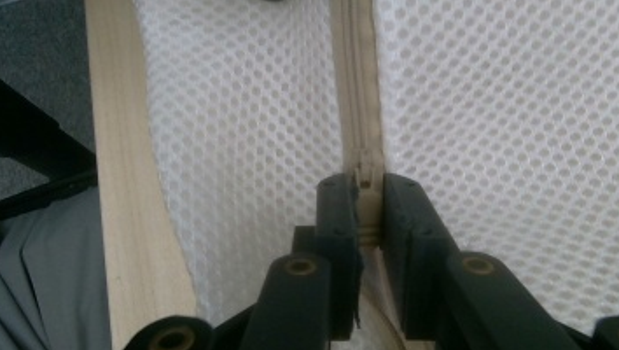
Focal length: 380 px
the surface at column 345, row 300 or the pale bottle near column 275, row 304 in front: not in this picture
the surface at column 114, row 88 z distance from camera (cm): 15.9
